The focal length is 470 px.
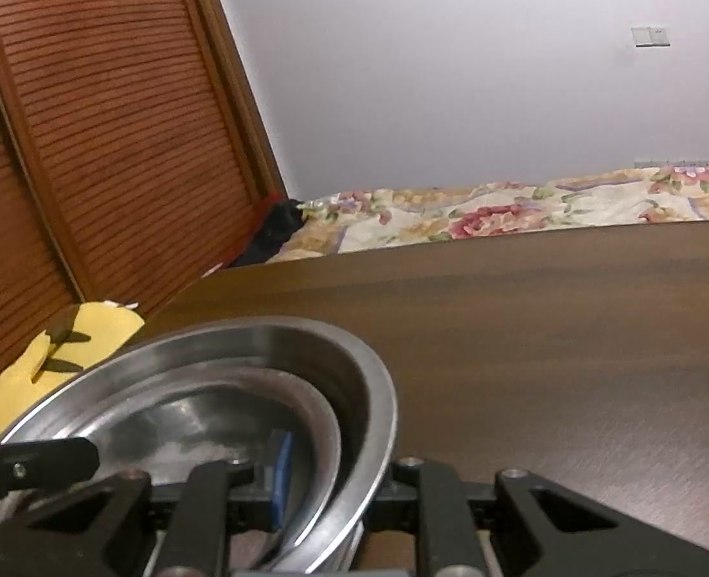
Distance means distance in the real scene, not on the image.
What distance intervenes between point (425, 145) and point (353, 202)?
845 millimetres

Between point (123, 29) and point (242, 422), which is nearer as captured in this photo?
point (242, 422)

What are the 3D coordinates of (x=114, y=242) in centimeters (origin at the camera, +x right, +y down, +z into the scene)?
(-55.2, -11.6, 99.7)

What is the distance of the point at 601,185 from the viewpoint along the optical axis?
1.225 metres

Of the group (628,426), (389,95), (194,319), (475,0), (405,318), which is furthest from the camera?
(389,95)

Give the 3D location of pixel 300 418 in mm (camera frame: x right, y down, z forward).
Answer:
(-19, 45, 162)

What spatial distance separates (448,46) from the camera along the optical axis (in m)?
1.901

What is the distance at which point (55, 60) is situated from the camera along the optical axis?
836 mm

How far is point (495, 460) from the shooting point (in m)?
0.210

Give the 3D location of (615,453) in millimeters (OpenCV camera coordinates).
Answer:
(123, 74, 188)

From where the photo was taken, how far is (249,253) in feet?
4.227

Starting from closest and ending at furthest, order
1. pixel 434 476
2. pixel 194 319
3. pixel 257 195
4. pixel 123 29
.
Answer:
pixel 434 476 → pixel 194 319 → pixel 123 29 → pixel 257 195

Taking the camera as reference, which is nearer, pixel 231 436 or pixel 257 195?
pixel 231 436

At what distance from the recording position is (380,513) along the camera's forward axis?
0.307 ft

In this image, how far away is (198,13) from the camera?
1233mm

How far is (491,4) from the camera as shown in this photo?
1737 mm

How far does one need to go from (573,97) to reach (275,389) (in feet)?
6.881

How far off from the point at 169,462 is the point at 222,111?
1366mm

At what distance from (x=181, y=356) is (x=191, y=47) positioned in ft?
4.458

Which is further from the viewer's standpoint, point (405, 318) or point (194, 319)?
point (194, 319)

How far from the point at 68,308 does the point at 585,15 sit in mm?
2120

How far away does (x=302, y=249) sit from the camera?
50.71 inches

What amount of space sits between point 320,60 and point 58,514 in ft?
7.817
